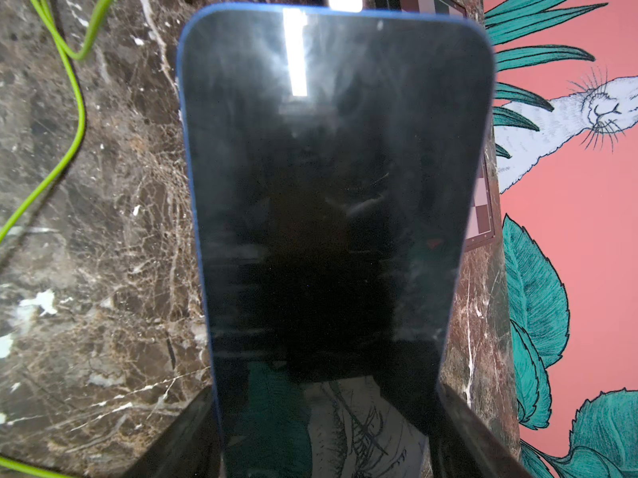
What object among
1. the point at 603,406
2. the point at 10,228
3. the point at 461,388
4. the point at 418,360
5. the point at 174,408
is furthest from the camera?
the point at 603,406

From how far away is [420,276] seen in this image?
3.01 inches

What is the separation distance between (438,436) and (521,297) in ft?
1.58

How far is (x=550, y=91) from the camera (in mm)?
409

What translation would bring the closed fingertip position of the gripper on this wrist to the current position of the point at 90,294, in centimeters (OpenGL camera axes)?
(-12.1, 2.6, -4.7)

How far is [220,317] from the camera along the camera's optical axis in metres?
0.08

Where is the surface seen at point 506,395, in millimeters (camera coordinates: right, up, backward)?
(290, -226, -406)

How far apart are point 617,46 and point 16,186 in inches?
24.35

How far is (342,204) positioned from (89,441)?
0.17 m

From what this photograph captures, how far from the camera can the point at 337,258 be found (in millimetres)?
74

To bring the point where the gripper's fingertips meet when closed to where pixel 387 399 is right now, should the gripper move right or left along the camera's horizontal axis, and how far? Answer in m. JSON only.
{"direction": "right", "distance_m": 0.020}

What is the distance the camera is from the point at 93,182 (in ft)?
0.47

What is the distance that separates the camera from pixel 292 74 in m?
0.06

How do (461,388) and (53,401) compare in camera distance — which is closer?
(53,401)

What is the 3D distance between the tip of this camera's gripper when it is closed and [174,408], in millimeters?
116

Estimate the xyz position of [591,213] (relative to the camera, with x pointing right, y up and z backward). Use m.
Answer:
(0.390, 0.034, -0.379)

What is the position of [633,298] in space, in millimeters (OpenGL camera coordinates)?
(420, -74, -350)

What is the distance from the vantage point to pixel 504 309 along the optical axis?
0.42 m

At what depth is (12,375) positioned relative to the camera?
0.404ft

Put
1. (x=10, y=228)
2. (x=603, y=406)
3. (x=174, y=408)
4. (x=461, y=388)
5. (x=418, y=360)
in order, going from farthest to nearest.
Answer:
(x=603, y=406) > (x=461, y=388) > (x=174, y=408) > (x=10, y=228) > (x=418, y=360)

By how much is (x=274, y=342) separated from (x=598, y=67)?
1.804 feet

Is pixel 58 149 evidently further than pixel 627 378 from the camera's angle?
No

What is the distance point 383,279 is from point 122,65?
18.5cm

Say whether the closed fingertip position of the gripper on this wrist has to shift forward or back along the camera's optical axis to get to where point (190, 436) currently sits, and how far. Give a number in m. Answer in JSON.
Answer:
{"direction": "back", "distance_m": 0.023}

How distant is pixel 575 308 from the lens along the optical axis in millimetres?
396

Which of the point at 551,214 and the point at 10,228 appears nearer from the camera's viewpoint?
the point at 10,228

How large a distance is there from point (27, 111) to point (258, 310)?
0.16 m
